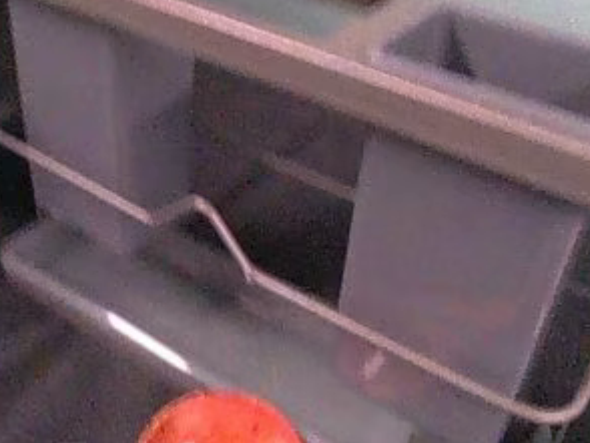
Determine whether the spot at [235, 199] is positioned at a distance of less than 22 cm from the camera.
no
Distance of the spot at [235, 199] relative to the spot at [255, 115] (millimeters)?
91 mm
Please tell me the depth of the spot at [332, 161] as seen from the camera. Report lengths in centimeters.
46.7 cm
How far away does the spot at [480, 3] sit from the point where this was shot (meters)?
0.766 m
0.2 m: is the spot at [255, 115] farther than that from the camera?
yes
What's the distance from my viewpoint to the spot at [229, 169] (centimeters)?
44.5 cm
